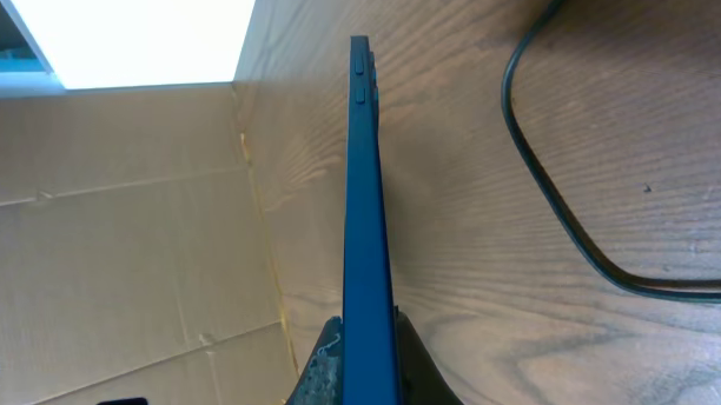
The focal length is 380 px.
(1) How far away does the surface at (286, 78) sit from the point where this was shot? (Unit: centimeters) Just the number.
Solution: 59.3
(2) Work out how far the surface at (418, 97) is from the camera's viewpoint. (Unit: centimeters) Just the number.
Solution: 32.1
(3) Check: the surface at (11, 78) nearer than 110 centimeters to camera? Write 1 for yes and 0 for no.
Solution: 1
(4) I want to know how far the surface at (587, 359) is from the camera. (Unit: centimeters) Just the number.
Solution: 22.7
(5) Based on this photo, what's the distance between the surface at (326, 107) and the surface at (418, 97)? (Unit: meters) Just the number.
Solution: 0.192
